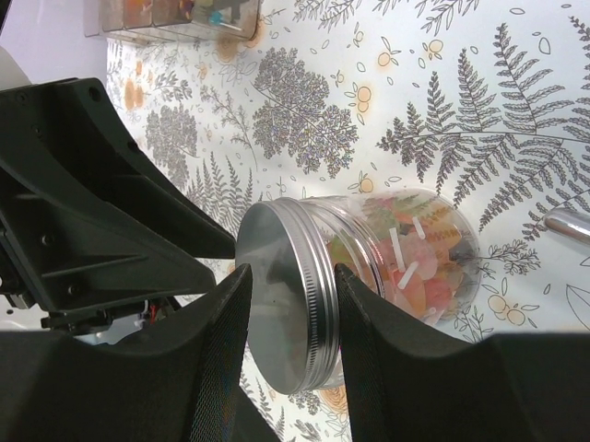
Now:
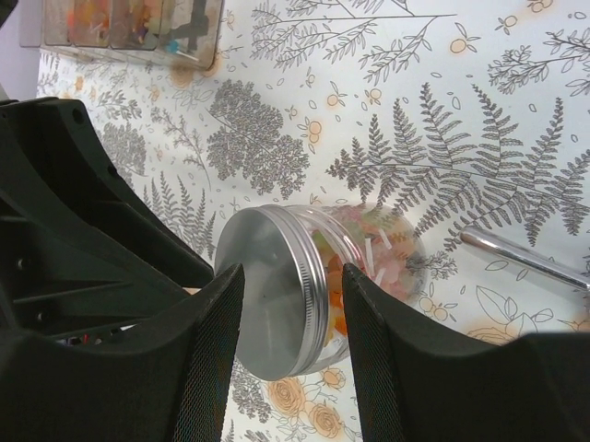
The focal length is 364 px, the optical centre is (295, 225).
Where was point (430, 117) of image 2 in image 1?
[508, 68]
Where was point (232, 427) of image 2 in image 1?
[283, 415]
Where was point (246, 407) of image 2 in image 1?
[296, 396]
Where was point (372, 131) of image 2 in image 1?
[432, 93]
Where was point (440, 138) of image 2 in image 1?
[520, 95]
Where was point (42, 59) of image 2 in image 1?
[109, 48]
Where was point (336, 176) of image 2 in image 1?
[389, 150]
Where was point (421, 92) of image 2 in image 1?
[496, 37]
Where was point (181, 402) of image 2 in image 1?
on the gripper
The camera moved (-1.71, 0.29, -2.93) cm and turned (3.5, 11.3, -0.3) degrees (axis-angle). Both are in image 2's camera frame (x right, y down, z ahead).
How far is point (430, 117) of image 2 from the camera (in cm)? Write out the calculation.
Match in image 1: (508, 68)
Lens distortion: small
With the camera's turn undone = (508, 68) rotated by (-3.5, -11.3, 0.3) degrees = (418, 107)
Parallax in x = 418 - 430 = -12 px
Pixels from centre = 418 - 295 = 123 px
Depth = (focal length * move right - pixels from centre * move ahead) / parallax = (364 * (-1.71) - 123 * (-2.93)) / (-12) = (-622.44 - (-360.39)) / (-12) = -262.05 / (-12) = 21.8 cm
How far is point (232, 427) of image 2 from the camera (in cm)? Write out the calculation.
Match in image 1: (283, 415)
Lens distortion: small
With the camera's turn undone = (283, 415) rotated by (-3.5, -11.3, 0.3) degrees = (207, 450)
Parallax in x = 207 - 232 = -25 px
Pixels from centre = 207 - 295 = -88 px
Depth = (focal length * move right - pixels from centre * move ahead) / parallax = (364 * (-1.71) - (-88) * (-2.93)) / (-25) = (-622.44 - 257.84) / (-25) = -880.28 / (-25) = 35.2 cm
